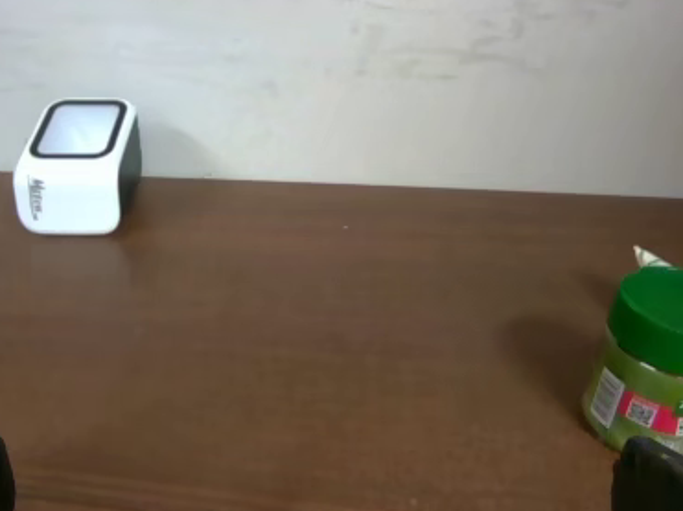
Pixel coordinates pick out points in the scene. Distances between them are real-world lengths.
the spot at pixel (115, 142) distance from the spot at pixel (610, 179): 48.7 cm
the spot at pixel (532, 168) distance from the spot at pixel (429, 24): 18.0 cm
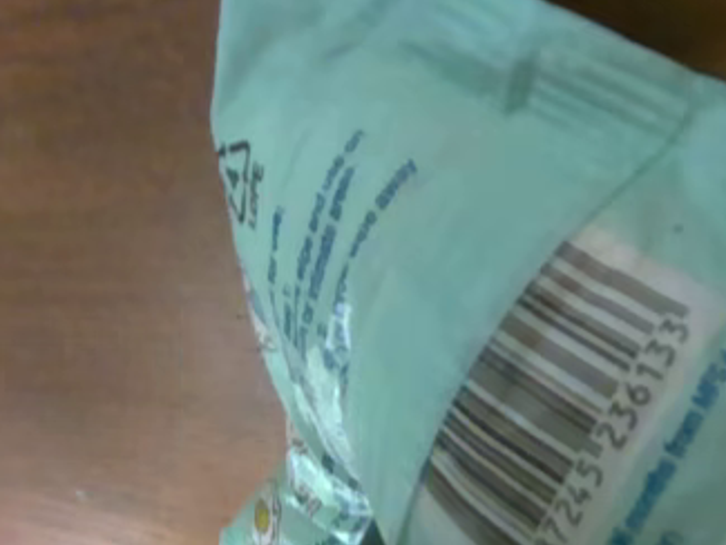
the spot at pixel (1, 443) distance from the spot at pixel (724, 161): 26.2 cm
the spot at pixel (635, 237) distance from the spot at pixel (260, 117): 4.6 cm
